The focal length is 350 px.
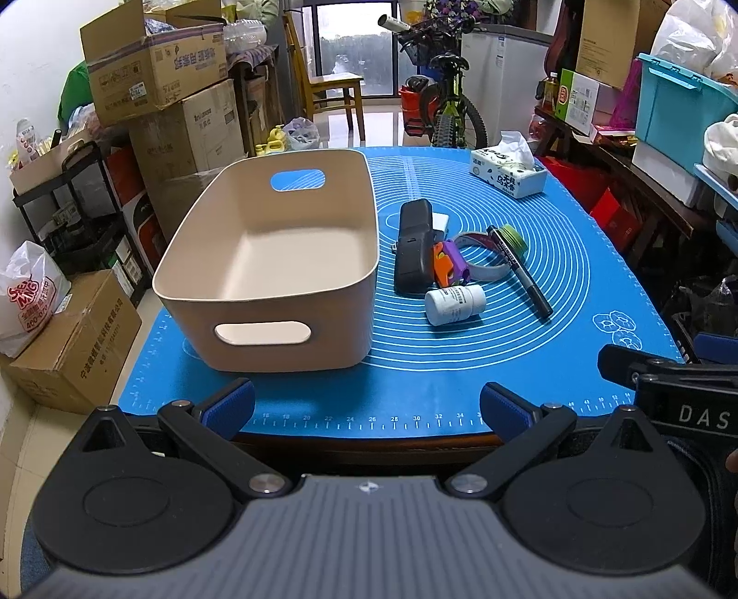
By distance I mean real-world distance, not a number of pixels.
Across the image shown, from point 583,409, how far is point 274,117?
6.524 ft

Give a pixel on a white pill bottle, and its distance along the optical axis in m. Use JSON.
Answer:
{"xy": [455, 304], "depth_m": 0.344}

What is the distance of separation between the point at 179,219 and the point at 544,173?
1.130 meters

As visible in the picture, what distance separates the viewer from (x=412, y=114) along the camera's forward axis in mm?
2053

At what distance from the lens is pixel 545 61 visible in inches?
42.35

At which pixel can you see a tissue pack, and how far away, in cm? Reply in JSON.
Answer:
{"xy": [506, 167], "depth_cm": 55.8}

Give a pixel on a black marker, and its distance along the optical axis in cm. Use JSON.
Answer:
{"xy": [518, 268], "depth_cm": 39.0}

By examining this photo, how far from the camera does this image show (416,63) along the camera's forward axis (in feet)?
4.369

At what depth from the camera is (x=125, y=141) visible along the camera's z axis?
2.855 feet

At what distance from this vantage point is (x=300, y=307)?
24.5 cm

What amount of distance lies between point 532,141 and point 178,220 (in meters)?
1.508

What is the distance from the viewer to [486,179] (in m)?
0.612

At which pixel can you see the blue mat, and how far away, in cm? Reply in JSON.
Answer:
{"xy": [576, 286], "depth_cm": 40.4}

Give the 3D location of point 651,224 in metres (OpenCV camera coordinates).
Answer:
(0.762, -0.208, 0.683)

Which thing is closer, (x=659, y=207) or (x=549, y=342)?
(x=549, y=342)

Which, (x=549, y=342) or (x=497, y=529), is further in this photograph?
(x=549, y=342)

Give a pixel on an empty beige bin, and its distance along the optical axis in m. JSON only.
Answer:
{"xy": [276, 259], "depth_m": 0.456}

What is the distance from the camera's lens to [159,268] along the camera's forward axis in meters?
0.265

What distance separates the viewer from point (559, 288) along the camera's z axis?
402 mm

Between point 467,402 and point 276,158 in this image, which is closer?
point 467,402

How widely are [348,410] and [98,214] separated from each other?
1.172 metres

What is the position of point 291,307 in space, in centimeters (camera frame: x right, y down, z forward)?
(-5.7, 0.4, 24.4)

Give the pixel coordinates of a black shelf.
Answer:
(68, 203)
